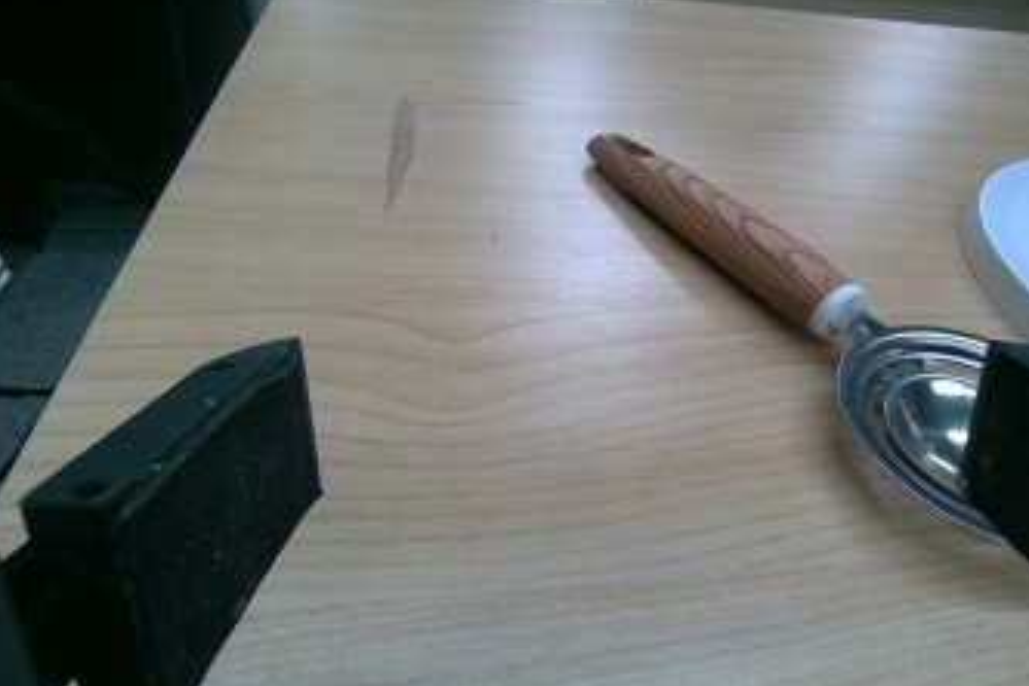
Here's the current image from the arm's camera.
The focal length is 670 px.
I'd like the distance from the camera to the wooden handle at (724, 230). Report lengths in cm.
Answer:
~20.9 centimeters
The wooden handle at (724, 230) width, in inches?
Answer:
~0.7 inches
